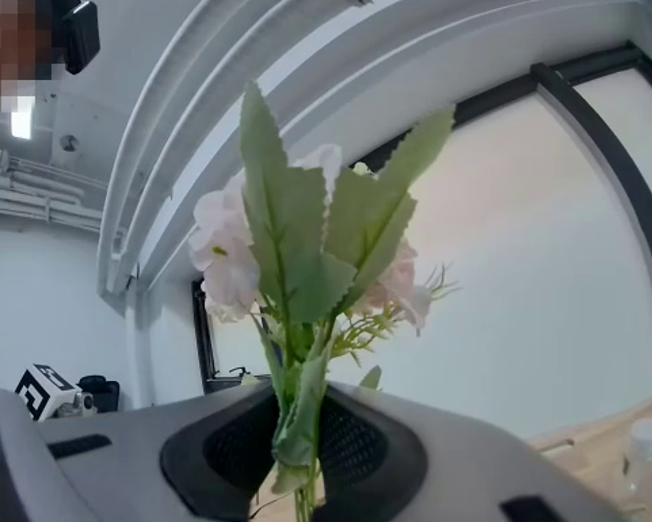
Input: Give me the depth of pixel (447, 326). In cm, please.
Output: Approx. 68 cm
Input: What's the distance to pixel (141, 389) from the camera position? In cm, please.
Output: Approx. 126 cm
Input: What's the distance to pixel (388, 347) from the camera position? In cm, please.
Output: Approx. 78 cm
